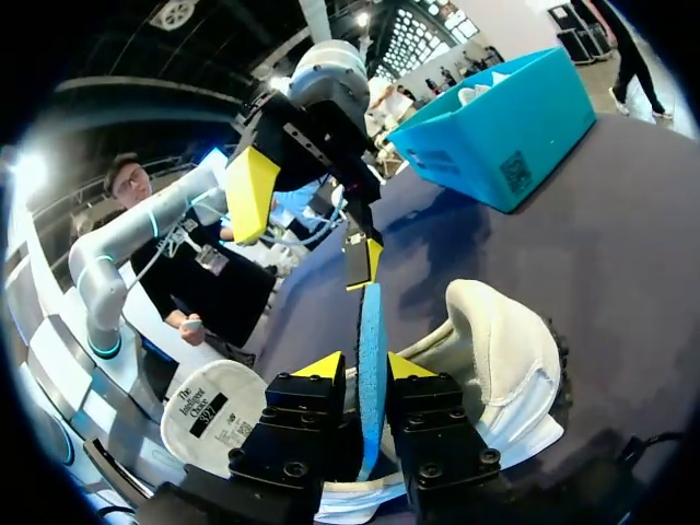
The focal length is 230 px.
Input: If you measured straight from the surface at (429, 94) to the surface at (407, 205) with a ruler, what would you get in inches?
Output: ~316.8 in
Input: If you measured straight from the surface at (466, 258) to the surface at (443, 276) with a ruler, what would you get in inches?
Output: ~1.4 in
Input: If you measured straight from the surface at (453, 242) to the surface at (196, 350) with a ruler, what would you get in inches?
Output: ~124.7 in
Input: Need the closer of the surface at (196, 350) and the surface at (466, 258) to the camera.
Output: the surface at (466, 258)
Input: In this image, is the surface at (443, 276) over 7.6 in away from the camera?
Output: yes
